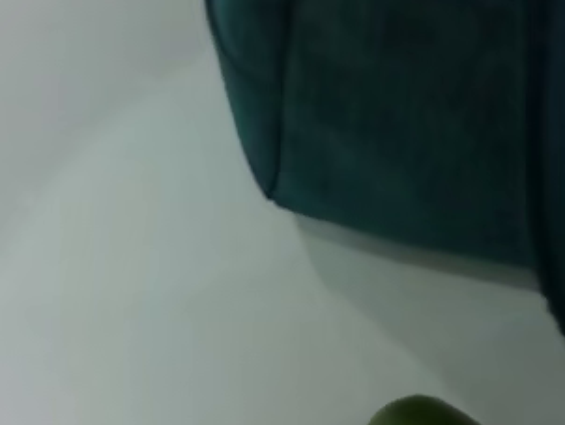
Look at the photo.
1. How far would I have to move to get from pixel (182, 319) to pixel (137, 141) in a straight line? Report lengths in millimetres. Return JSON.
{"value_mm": 69}
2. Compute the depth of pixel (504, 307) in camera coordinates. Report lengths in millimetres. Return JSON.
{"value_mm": 305}
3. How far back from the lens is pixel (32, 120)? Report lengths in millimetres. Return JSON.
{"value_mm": 366}
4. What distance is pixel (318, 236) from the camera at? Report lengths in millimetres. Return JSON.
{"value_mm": 326}
